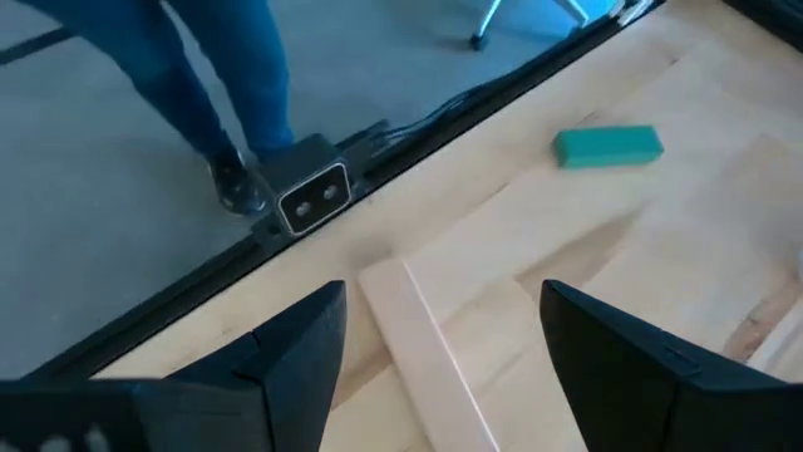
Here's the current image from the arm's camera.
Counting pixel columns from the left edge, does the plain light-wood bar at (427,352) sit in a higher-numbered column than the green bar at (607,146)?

no

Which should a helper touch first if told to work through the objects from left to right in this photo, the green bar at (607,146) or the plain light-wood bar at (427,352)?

the plain light-wood bar

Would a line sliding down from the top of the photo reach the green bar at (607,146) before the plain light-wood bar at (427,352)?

yes

